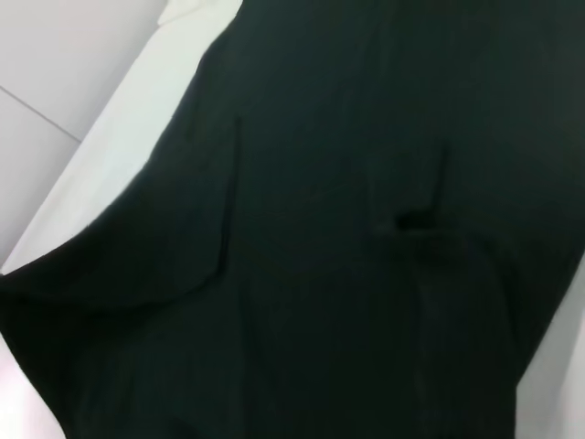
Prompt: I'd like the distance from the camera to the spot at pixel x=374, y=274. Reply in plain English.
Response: That's 311 mm.

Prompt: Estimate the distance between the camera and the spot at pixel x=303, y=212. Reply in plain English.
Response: Estimated at 379 mm.

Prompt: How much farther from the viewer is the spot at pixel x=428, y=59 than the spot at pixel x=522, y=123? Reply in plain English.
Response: Looks like 76 mm.

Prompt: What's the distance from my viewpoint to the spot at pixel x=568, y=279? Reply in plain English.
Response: 253 mm or so.

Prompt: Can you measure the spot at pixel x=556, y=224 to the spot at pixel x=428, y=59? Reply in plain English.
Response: Around 166 mm.

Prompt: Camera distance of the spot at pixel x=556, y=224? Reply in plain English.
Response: 268 mm.

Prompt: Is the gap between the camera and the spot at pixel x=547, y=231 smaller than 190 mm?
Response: no

